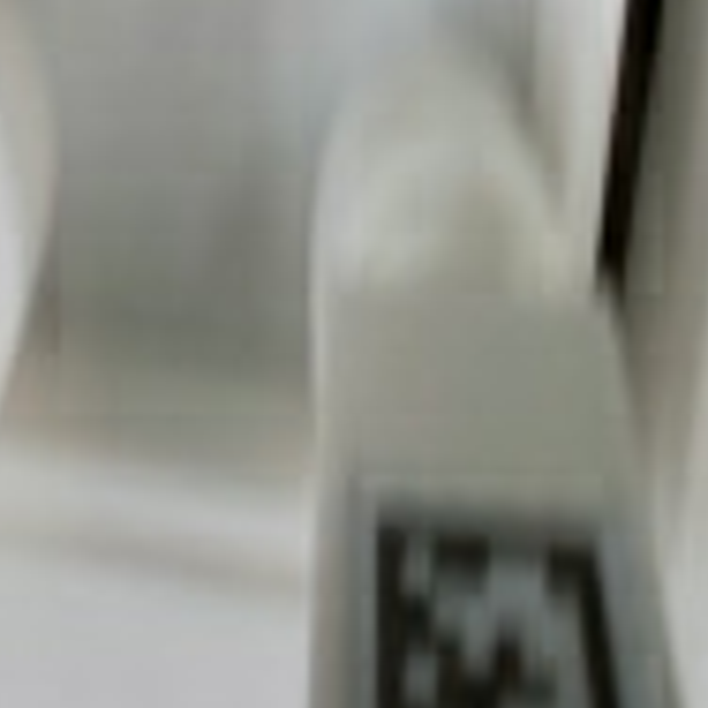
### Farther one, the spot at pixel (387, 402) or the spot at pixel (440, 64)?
The spot at pixel (440, 64)

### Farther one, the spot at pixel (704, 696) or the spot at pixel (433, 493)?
The spot at pixel (704, 696)

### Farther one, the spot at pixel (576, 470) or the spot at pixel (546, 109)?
The spot at pixel (546, 109)

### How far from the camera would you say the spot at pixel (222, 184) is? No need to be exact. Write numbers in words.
Seventeen centimetres

